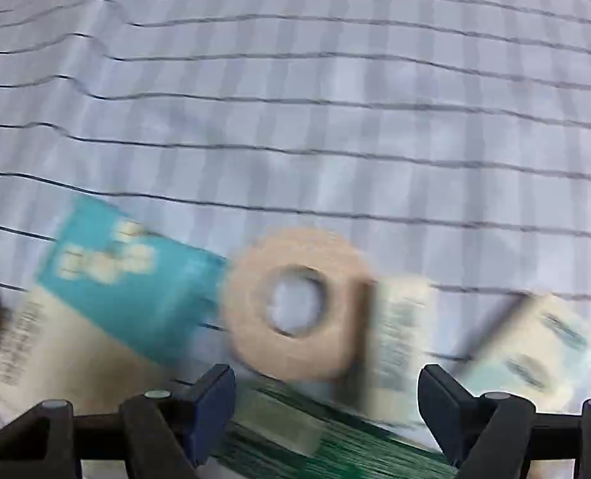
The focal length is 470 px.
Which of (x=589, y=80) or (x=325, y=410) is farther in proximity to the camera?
(x=589, y=80)

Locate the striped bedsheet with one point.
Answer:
(349, 63)

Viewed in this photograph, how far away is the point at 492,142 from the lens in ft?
0.91

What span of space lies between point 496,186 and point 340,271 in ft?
0.36

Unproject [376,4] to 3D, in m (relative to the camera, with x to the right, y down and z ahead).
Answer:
(0.060, -0.184, 0.336)

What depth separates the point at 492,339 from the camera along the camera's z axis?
242 millimetres

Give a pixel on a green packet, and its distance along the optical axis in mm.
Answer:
(337,456), 199 mm

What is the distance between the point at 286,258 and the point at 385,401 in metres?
0.10

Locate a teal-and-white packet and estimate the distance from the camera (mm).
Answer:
(108, 297), 238 mm

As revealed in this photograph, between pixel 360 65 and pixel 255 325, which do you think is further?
pixel 360 65

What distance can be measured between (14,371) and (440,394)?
0.23 meters

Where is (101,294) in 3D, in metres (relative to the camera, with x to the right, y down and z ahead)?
(-0.104, 0.029, 0.238)

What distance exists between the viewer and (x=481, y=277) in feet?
0.84

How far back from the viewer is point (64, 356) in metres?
0.23

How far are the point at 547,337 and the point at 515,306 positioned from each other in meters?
0.04

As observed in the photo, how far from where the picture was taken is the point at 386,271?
0.27m

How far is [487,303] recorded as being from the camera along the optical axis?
0.25 meters

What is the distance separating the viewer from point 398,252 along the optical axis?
27.3 centimetres

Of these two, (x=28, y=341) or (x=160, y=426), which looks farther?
(x=28, y=341)

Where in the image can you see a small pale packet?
(400, 342)

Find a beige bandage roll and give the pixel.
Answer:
[298,304]

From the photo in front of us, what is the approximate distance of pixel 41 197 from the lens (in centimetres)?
30.1

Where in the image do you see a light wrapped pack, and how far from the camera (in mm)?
(540, 342), 210 mm
